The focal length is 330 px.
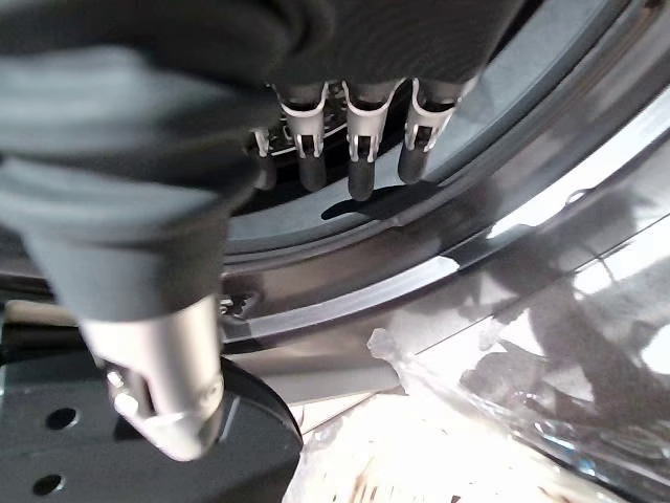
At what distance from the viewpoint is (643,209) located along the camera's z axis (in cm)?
16.9

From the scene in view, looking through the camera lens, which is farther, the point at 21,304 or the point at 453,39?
the point at 21,304

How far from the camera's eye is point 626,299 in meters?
0.196

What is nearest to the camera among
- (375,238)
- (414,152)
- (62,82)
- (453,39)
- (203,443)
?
(62,82)

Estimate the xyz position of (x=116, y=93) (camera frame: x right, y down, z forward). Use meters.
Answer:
(-0.025, -0.022, 0.041)

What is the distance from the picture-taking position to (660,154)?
15.3 centimetres

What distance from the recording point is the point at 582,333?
211 millimetres

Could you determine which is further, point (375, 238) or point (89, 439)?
point (375, 238)

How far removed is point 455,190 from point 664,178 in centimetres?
9.8

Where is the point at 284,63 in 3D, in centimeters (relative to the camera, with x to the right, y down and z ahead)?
(-0.6, -3.7, 6.0)

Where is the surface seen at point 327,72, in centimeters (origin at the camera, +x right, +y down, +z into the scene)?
(0.2, -3.8, 6.5)

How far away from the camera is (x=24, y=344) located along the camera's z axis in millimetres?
99

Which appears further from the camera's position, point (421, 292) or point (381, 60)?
point (421, 292)

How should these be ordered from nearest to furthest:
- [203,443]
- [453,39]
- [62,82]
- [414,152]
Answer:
[62,82]
[453,39]
[203,443]
[414,152]

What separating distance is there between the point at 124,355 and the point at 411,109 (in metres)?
0.116

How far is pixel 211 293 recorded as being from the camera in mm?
69

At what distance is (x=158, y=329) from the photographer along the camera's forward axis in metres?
0.064

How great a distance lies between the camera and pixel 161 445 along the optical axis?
8.6 centimetres

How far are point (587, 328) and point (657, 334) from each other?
38mm

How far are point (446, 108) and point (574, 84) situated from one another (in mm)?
73

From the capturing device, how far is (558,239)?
0.183 m
